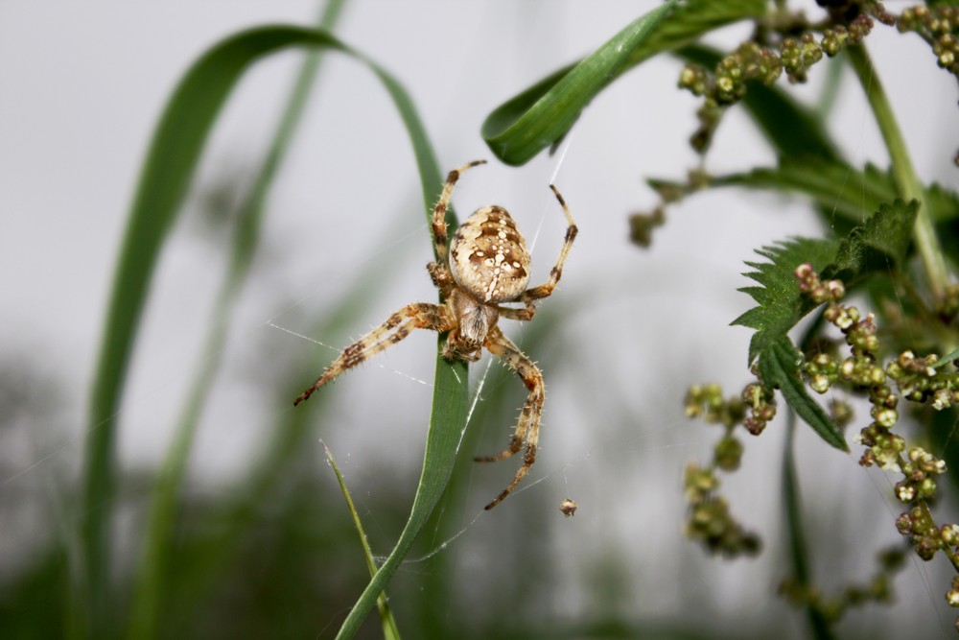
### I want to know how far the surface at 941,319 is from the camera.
Approx. 81 mm

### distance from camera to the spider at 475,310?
Approx. 120 mm

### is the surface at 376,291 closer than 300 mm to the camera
Yes

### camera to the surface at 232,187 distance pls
Approx. 161 mm

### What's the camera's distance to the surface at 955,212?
Approx. 87 mm

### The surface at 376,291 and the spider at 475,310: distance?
Approx. 35 mm

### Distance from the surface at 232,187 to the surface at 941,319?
Approx. 109 mm

